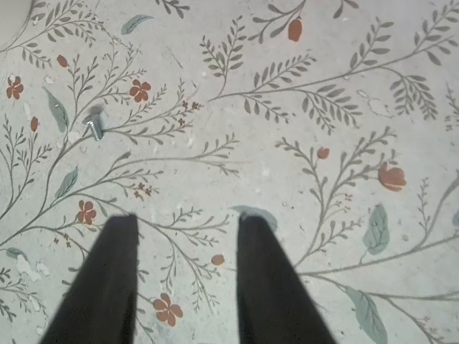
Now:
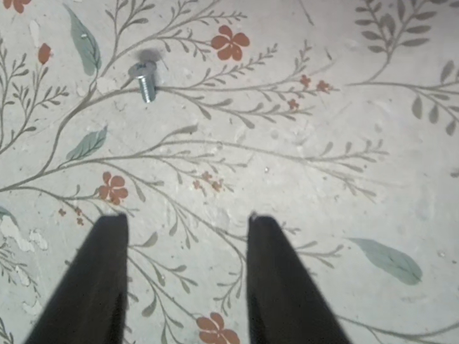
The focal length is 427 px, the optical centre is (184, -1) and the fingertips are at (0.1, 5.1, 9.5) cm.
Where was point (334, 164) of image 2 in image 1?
[212, 156]
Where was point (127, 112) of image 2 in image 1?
[88, 152]
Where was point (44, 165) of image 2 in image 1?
[41, 207]
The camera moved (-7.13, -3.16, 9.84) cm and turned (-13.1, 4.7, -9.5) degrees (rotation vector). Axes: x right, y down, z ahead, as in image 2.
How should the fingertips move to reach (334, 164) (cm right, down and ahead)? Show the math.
In image 1: (212, 156)
Lens distortion: small
Without the rotation = (212, 156) rotated by (13.1, -4.7, 9.5) degrees = (159, 52)
Disparity in x = 159 − 334 = -175 px
Pixels from centre = 159 − 184 = -25 px
Depth = (focal length × move right − pixels from centre × move ahead) / disparity = (427 × (-7.13) − (-25) × 9.84) / (-175) = (-3044.51 − (-246)) / (-175) = -2798.51 / (-175) = 16.0 cm
Right of the camera ≈ 5.6 cm
Down from the camera ≈ 5.8 cm
Offset = (right, down, depth) − fingertips = (5.6, 5.8, 16.0) − (0.1, 5.1, 9.5) = (5.5, 0.7, 6.5) cm
Between the fingers? no
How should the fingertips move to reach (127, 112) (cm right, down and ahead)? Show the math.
In image 1: (88, 152)
Lens distortion: small
Without the rotation = (88, 152) rotated by (13.1, -4.7, 9.5) degrees = (41, 31)
Disparity in x = 41 − 127 = -86 px
Pixels from centre = 41 − 184 = -143 px
Depth = (focal length × move right − pixels from centre × move ahead) / disparity = (427 × (-7.13) − (-143) × 9.84) / (-86) = (-3044.51 − (-1407.12)) / (-86) = -1637.39 / (-86) = 19.0 cm
Right of the camera ≈ -2.5 cm
Down from the camera ≈ 4.7 cm
Offset = (right, down, depth) − fingertips = (-2.5, 4.7, 19.0) − (0.1, 5.1, 9.5) = (-2.6, -0.4, 9.5) cm
Between the fingers? no
